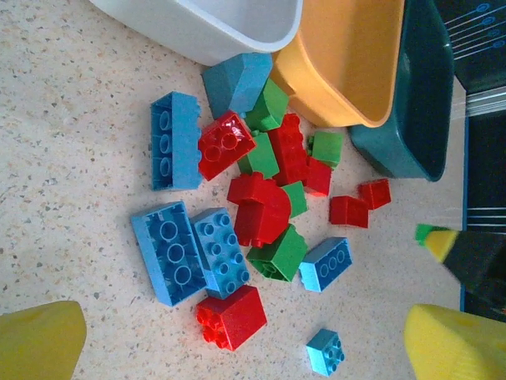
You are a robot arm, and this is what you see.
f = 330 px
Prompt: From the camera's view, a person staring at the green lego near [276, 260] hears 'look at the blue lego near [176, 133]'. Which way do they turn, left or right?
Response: left

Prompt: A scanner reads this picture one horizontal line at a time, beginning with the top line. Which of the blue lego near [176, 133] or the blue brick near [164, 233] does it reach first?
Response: the blue lego

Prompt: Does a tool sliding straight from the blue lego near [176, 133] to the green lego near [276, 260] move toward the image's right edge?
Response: yes

